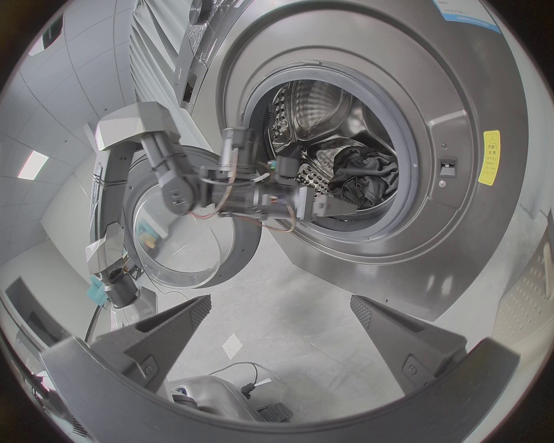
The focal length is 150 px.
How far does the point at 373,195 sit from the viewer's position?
0.273 metres

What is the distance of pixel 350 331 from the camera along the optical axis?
0.380 meters

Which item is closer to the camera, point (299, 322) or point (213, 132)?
point (213, 132)

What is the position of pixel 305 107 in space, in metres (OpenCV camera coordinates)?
(0.090, -0.373, 0.416)

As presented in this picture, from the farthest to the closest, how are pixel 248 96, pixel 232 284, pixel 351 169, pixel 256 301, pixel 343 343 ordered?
pixel 232 284
pixel 256 301
pixel 343 343
pixel 351 169
pixel 248 96

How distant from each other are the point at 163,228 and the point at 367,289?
1.989ft

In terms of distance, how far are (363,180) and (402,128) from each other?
0.674 feet

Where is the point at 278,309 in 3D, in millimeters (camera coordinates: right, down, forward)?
(2, 370, 571)

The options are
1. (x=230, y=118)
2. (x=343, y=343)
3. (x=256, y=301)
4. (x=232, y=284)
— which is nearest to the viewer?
(x=230, y=118)

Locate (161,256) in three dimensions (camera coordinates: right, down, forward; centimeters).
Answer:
(-35.2, 10.6, 37.8)

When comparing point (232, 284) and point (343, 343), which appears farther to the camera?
point (232, 284)

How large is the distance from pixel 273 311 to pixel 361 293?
361 millimetres

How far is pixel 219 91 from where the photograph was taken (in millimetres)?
213

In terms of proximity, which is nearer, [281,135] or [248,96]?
[248,96]

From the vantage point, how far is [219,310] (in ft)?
2.308

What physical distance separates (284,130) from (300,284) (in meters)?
0.621

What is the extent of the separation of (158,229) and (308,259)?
1.583 feet

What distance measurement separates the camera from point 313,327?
449 mm

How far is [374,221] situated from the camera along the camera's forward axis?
0.241m

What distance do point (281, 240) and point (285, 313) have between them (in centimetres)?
29.8

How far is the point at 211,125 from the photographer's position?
31.0 centimetres

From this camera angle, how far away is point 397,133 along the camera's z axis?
112mm

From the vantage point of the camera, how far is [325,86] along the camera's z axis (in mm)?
321
